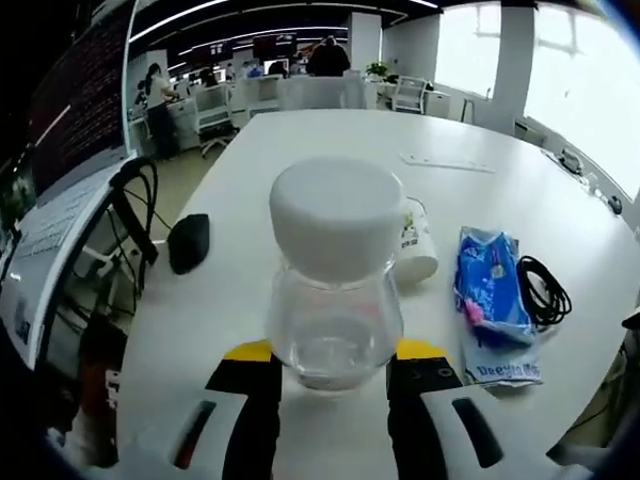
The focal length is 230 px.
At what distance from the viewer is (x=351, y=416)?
137mm

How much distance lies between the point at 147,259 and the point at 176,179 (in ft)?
7.969

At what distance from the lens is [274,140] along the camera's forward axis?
57.0 cm

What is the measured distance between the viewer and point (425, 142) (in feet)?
1.874

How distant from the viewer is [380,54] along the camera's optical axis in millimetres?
3827

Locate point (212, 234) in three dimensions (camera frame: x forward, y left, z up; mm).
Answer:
(297, 153, 9)

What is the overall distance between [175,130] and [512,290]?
3464mm

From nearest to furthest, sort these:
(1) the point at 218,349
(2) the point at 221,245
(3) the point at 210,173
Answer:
(1) the point at 218,349 → (2) the point at 221,245 → (3) the point at 210,173

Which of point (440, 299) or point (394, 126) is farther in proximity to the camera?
point (394, 126)

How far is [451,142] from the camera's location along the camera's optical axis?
60.2 centimetres

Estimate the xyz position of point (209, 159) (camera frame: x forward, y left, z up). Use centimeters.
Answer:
(241.6, 136.9, 98.4)

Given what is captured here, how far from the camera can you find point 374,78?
277.0 cm

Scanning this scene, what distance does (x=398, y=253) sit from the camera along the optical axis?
202 mm

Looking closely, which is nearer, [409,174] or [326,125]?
[409,174]

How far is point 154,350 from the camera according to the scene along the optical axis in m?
0.170

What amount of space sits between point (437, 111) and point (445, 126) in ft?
9.010

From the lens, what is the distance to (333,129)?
62.8cm

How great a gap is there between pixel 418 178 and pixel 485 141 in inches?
25.28

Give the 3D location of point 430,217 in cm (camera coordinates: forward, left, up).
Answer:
(31.3, -16.7, 3.5)

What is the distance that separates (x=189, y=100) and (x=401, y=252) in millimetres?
3193

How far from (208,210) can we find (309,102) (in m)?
0.825

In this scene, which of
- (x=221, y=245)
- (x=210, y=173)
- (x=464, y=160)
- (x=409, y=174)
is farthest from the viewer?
(x=464, y=160)
